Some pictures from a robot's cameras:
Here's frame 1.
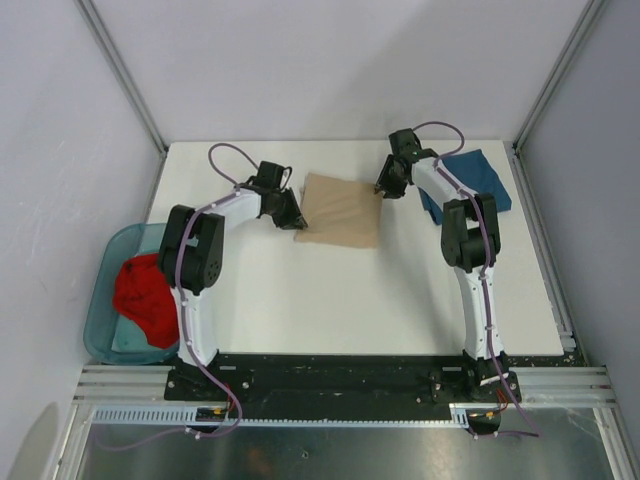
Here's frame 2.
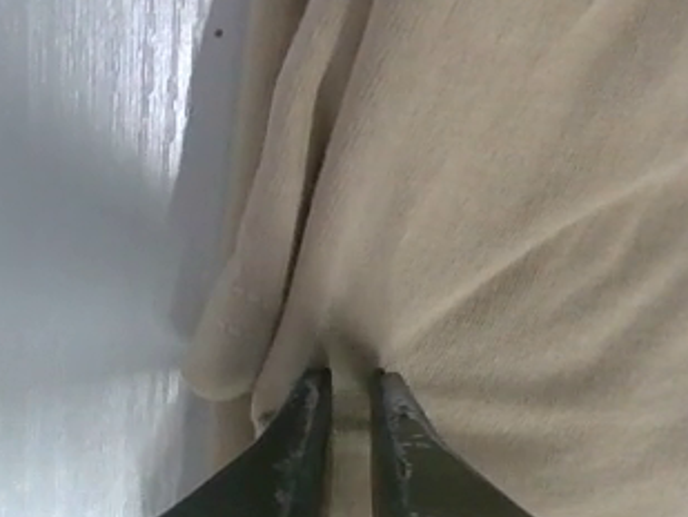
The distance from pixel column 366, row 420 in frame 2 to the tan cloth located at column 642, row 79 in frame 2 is 8.0 cm.
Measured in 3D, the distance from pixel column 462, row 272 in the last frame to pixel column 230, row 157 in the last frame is 4.7 cm.
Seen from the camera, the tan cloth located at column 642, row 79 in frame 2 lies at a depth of 15.9 cm.
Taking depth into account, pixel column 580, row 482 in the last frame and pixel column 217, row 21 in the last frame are 13.0 cm apart.
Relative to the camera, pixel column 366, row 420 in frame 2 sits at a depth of 15.3 cm.
